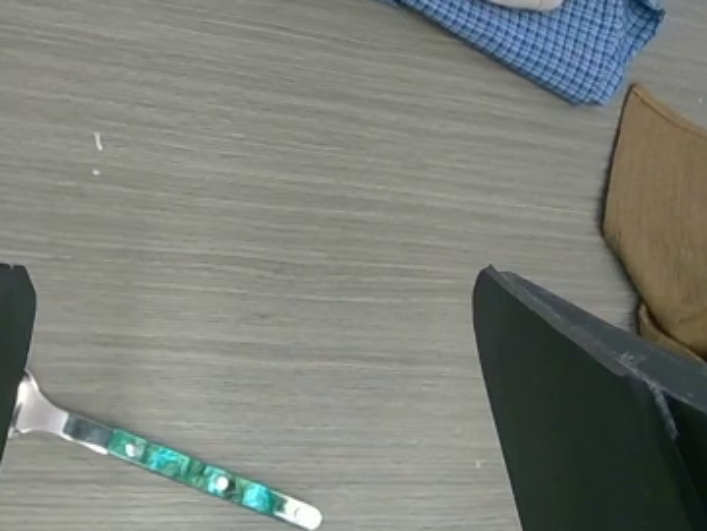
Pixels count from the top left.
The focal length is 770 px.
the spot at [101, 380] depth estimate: 0.376 m.
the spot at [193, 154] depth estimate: 0.419 m.
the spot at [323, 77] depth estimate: 0.463 m.
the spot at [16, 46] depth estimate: 0.389 m.
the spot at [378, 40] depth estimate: 0.485 m.
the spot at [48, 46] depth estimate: 0.396 m.
